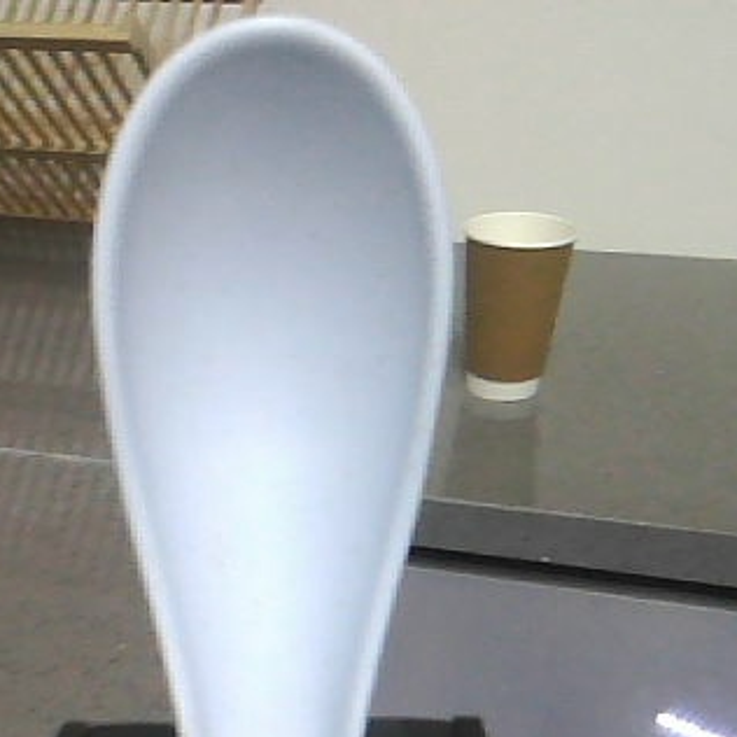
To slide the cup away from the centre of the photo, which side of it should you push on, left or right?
left
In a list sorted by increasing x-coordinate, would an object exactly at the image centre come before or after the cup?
before
